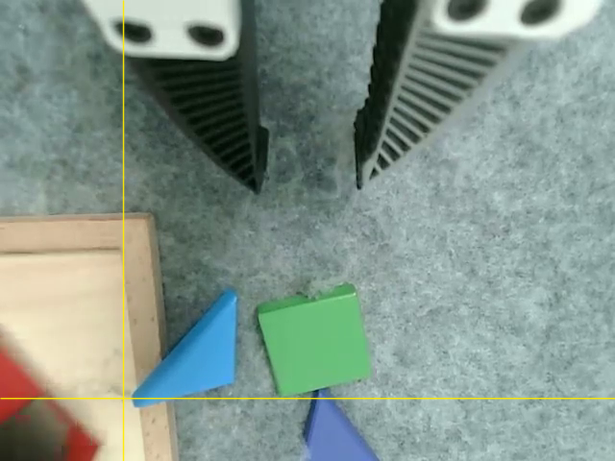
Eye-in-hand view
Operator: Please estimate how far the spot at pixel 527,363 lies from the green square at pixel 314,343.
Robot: 8.9 centimetres
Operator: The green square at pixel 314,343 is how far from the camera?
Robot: 15.4 centimetres
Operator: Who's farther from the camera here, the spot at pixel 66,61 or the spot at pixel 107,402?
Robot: the spot at pixel 107,402
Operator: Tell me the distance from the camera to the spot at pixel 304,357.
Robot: 15.5 centimetres
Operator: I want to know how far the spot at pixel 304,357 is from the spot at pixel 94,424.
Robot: 8.3 centimetres
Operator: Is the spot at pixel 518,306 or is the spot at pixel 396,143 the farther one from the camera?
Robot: the spot at pixel 518,306
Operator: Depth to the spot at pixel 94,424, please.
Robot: 16.2 centimetres
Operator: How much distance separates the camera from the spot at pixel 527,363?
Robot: 17.5 centimetres
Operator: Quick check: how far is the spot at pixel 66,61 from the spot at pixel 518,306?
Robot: 18.1 centimetres
